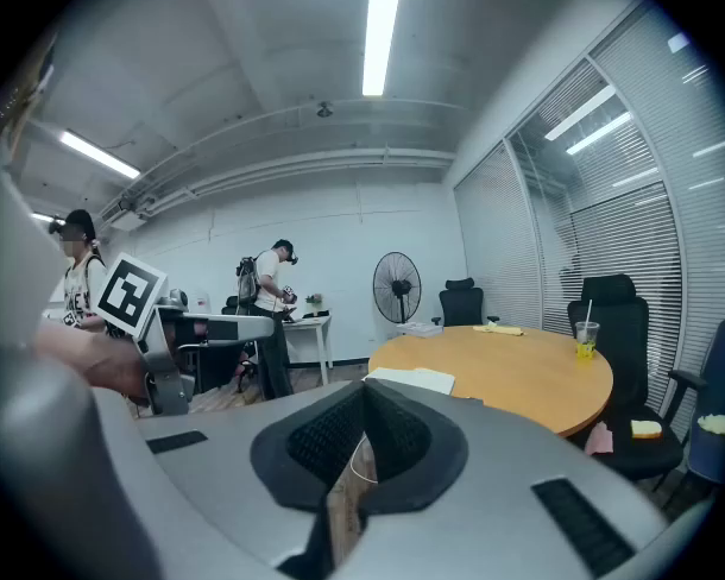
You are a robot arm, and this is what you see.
* **pixel (427, 187) observed depth (centimeters):** 244
* **the notebook located at (410, 378) z distance from camera (centimeters):** 52
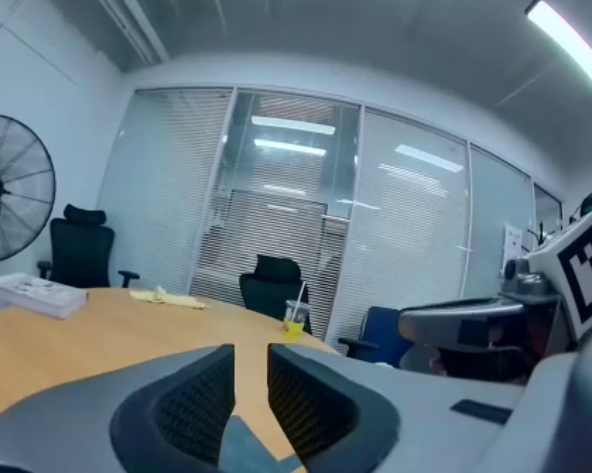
* **pixel (245, 278) observed depth (centimeters):** 118
* **pixel (424, 322) z distance from camera (centimeters):** 15
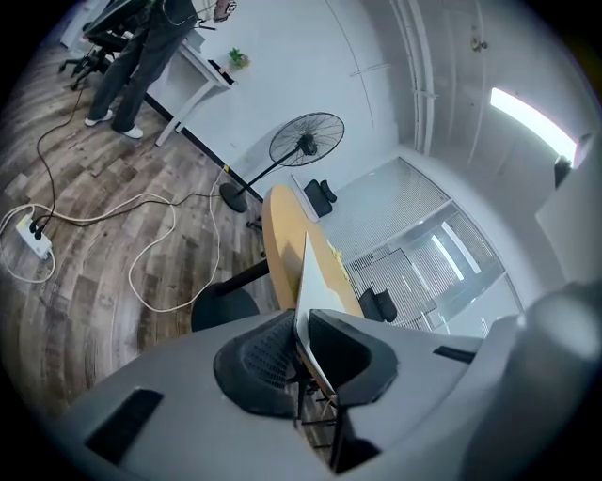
* **pixel (214, 165) observed depth (centimeters):** 145
* **pixel (398, 194) z distance from camera (centimeters):** 162
